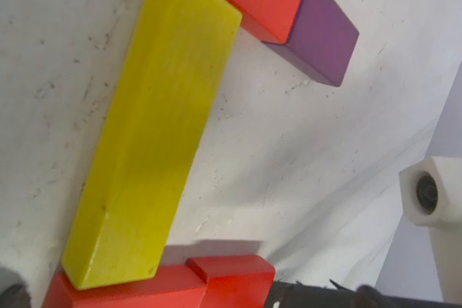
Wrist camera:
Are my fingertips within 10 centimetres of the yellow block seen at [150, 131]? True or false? True
